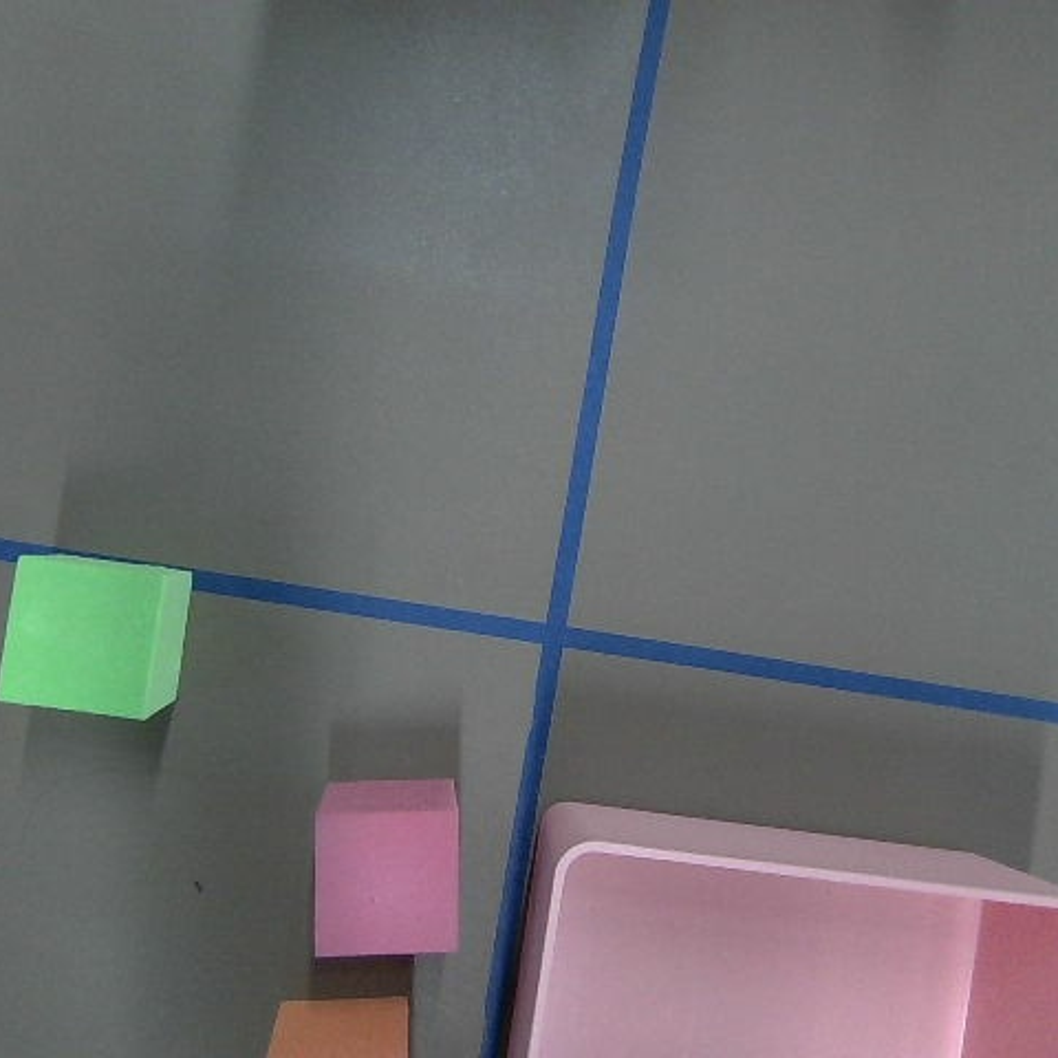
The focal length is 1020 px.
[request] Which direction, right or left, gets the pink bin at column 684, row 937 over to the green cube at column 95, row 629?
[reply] Left.
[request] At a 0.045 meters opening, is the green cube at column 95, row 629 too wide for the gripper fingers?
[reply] Yes.
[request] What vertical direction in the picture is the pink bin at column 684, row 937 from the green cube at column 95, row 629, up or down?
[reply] Down.
